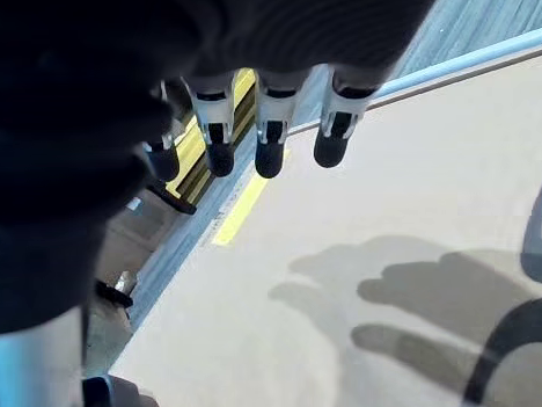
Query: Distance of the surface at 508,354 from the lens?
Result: 179 millimeters.
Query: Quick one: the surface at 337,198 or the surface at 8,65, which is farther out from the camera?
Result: The surface at 337,198.
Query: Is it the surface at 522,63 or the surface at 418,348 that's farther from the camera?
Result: The surface at 522,63.
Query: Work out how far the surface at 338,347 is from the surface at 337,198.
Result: 133 millimeters.
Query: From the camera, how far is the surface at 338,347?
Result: 241 millimeters.
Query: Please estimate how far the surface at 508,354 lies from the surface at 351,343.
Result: 83 millimeters.
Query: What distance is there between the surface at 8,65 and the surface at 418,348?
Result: 220 millimeters.
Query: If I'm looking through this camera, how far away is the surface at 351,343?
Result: 237 millimeters.
